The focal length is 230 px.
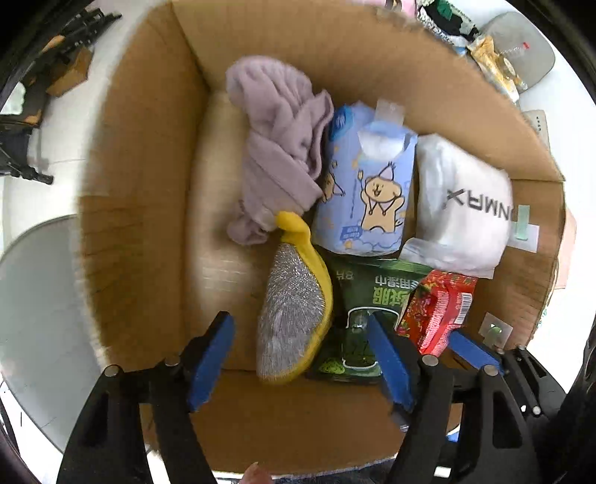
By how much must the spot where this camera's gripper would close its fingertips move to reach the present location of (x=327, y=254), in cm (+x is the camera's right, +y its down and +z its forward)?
(2.0, -3.3, 3.0)

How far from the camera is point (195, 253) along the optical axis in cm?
16.2

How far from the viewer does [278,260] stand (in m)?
0.141

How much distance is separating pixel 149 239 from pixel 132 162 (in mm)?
44

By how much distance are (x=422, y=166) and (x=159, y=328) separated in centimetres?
22.2

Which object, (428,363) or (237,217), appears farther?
(237,217)

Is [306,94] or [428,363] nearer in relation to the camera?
[428,363]

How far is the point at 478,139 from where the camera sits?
124 millimetres

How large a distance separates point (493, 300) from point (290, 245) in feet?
0.816

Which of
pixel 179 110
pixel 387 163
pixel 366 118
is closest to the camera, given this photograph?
pixel 179 110

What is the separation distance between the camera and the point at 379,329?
9.8 cm

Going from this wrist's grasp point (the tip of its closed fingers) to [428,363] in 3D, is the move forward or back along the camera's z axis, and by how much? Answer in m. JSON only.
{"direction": "back", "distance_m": 0.062}

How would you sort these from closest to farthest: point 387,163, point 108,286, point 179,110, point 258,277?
point 108,286, point 179,110, point 387,163, point 258,277

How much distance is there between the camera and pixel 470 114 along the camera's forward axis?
9.7 cm

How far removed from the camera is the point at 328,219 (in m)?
0.136

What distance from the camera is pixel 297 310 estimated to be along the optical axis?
147 mm

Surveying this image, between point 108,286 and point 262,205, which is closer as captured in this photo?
point 108,286

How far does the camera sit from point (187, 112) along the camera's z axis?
0.108 meters

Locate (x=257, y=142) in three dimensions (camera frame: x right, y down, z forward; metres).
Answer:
(-0.022, -0.058, 0.109)

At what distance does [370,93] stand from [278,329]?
6.69 inches

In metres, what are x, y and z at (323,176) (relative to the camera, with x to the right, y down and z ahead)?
(0.015, -0.046, 0.133)

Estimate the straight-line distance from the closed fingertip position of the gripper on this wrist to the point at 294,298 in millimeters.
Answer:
15

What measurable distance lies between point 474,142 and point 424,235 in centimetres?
9.5

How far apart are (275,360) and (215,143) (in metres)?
0.167

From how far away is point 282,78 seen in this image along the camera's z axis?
9.0cm

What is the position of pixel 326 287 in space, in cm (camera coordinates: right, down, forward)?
(1.7, 2.2, 14.3)

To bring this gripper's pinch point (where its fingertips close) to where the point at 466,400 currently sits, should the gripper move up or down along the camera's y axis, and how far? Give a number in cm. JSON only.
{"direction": "down", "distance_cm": 2.3}
